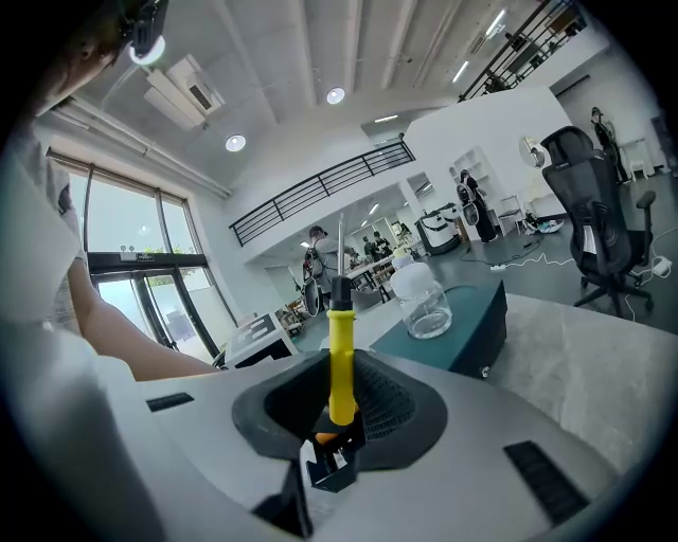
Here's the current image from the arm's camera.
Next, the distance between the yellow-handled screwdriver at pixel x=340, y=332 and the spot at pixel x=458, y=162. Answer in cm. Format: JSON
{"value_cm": 437.8}

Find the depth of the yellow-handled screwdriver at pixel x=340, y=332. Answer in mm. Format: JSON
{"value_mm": 102}

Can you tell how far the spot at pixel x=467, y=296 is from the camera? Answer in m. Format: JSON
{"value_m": 0.242}

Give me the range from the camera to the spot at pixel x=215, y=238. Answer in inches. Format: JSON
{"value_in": 129.1}

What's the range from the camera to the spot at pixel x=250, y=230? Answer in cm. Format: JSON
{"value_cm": 410.4}

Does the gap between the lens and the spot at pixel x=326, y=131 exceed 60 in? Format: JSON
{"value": true}

